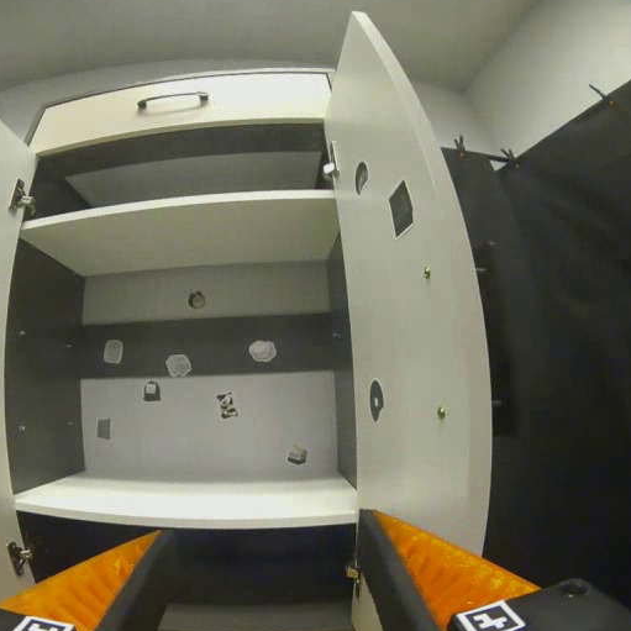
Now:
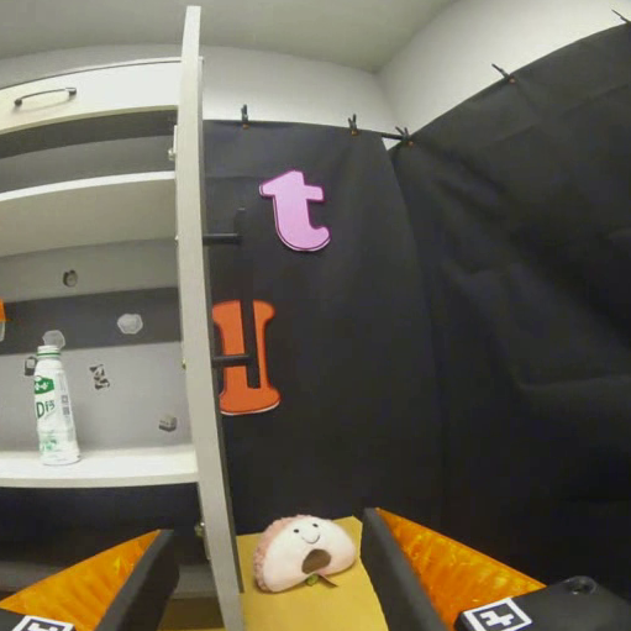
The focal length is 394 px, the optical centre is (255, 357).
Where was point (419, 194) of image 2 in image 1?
[529, 220]
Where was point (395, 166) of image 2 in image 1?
[505, 190]
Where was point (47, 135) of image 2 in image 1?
[175, 142]
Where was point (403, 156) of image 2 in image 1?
[510, 180]
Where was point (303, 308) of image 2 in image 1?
hidden
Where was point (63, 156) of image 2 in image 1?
[194, 168]
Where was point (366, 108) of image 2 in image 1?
[465, 128]
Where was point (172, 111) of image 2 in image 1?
[316, 125]
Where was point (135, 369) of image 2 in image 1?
[266, 399]
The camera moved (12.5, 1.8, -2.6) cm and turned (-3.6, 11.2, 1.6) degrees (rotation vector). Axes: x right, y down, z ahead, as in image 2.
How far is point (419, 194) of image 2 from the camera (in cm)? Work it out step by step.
In image 1: (529, 220)
Lens distortion: too large to triangulate
Estimated depth ≈ 108.5 cm
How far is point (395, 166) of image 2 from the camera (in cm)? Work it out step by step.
In image 1: (505, 190)
Lens distortion: too large to triangulate
Estimated depth ≈ 114.1 cm
